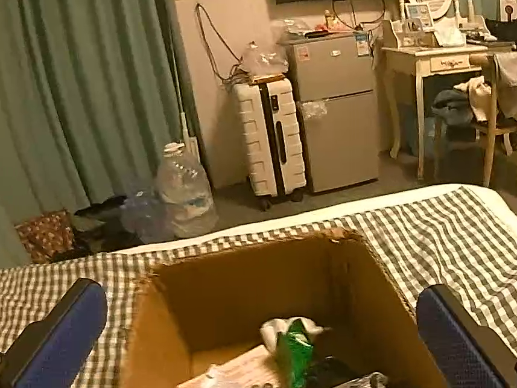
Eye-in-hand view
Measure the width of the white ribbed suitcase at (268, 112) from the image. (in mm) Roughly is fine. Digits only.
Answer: 267
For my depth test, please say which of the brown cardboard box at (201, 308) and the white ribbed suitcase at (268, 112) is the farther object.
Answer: white ribbed suitcase
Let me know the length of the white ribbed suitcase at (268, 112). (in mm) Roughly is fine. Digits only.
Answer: 572
